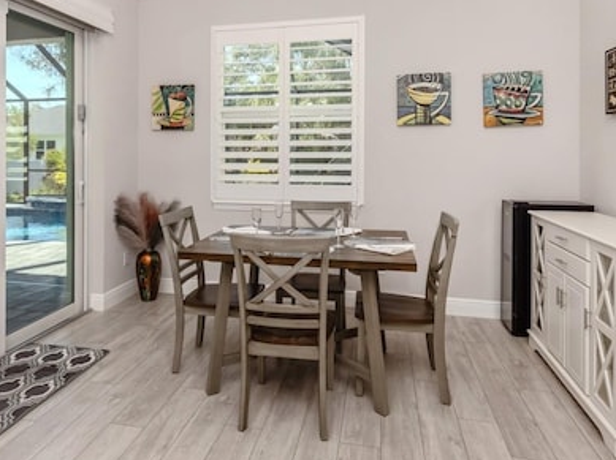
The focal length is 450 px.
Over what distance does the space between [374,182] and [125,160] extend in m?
2.33

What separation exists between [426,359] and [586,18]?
2842 mm

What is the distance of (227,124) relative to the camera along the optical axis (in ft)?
13.5

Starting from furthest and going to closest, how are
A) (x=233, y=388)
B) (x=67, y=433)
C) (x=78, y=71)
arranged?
1. (x=78, y=71)
2. (x=233, y=388)
3. (x=67, y=433)

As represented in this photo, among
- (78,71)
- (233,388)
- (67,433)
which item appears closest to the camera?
(67,433)

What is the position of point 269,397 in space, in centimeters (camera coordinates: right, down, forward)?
(-22, 92, 266)

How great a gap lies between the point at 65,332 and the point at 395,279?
271 cm

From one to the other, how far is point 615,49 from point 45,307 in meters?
4.51

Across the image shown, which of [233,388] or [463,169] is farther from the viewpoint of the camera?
[463,169]

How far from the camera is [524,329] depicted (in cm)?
347

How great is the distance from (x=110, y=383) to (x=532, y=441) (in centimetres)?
230

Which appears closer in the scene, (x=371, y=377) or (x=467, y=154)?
(x=371, y=377)

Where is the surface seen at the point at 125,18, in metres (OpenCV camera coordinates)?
(-1.71, -2.00, 3.94)

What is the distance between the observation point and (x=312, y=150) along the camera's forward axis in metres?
3.98

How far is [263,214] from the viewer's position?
163 inches

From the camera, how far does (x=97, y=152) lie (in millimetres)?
3813

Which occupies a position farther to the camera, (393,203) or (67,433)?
(393,203)

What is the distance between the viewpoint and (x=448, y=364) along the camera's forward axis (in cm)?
308

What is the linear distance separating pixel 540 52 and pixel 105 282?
4175 millimetres

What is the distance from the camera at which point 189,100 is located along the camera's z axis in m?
4.15

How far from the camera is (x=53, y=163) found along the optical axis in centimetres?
349

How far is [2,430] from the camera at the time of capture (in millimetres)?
2300

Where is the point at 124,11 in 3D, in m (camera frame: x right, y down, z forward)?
(-1.71, -2.04, 3.91)
